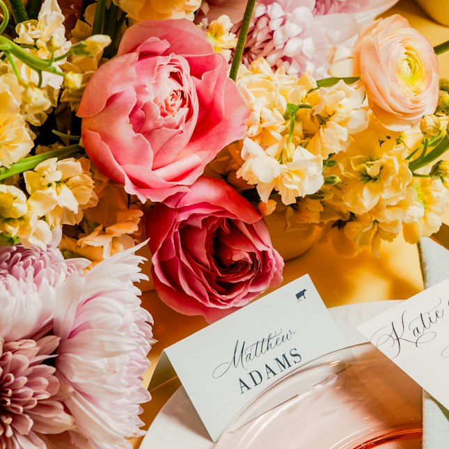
| more remote of the coral rose @ (160, 108) and the pink blossom @ (294, 23) | the pink blossom |
| depth reading for the yellow flower cluster @ (330, 159) | 67.9 cm |
| the place card @ (250, 351) distance from lens | 68.7 cm |
| d(the yellow flower cluster @ (330, 159), the coral rose @ (160, 108)) | 10.6 cm |
